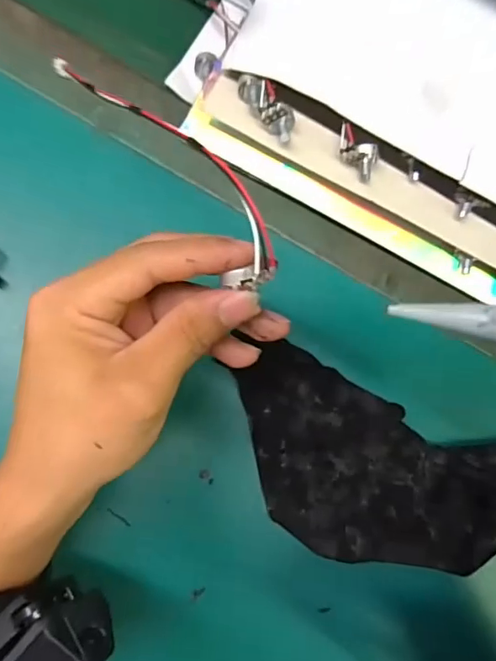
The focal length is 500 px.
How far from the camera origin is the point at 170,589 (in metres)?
0.304

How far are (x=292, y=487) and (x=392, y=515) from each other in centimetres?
6.1

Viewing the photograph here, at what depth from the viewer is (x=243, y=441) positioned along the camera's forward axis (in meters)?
0.311

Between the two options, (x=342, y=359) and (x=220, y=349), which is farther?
(x=342, y=359)

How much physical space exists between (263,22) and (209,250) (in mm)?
192

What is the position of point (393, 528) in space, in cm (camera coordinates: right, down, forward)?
(8.8, 11.9, 29.9)

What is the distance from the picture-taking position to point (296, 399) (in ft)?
0.990

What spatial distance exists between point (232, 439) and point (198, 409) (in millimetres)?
28

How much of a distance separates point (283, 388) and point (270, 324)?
103 millimetres

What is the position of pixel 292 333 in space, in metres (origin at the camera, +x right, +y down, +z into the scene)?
(0.029, 0.002, 0.328)

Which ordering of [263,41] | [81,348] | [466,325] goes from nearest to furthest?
[466,325] < [81,348] < [263,41]

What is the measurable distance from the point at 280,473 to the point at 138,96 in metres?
0.263

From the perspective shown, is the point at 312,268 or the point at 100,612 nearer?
the point at 100,612

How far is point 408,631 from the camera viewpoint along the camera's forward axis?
319 mm

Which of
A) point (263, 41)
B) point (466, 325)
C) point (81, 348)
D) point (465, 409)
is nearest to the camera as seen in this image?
point (466, 325)

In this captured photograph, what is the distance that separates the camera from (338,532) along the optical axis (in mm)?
298

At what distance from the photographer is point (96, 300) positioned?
0.588ft

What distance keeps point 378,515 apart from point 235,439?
3.88 inches

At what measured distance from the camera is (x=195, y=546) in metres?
0.306

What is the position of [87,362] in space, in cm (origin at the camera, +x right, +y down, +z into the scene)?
(-5.8, 1.2, 18.0)

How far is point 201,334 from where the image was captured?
0.190m

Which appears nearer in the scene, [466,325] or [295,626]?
[466,325]

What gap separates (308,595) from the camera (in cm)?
31.4
